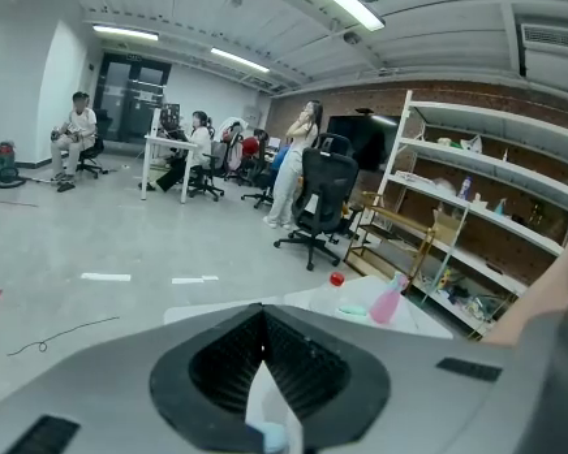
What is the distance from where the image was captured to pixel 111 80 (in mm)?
2794

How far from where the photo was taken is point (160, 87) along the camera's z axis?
343.5 centimetres

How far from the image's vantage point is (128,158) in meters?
3.639

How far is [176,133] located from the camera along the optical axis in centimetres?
189.9

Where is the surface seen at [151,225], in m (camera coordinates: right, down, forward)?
(-1.201, 0.006, 1.561)

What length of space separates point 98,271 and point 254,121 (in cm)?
495.7

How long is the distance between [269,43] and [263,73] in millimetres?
1209

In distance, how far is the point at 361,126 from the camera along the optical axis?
2.393 m

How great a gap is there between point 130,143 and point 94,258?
4.309 m

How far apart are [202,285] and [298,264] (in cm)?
90.4

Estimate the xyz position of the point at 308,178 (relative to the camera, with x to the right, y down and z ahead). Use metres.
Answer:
(0.220, -0.427, 1.726)

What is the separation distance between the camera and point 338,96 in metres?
3.308

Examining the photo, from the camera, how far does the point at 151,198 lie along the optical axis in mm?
2092

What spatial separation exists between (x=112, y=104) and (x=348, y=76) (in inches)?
207.60

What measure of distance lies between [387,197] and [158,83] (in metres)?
5.320

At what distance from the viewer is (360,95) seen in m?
2.924

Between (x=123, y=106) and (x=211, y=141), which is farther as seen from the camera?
(x=123, y=106)

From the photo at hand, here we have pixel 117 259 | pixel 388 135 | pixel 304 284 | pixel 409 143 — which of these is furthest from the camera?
pixel 388 135

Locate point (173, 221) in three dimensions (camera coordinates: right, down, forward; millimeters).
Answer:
(-1085, -39, 1765)

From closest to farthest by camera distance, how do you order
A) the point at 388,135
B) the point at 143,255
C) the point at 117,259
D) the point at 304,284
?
the point at 117,259
the point at 143,255
the point at 304,284
the point at 388,135

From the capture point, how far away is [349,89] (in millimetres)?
3078

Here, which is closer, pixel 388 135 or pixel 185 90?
pixel 388 135
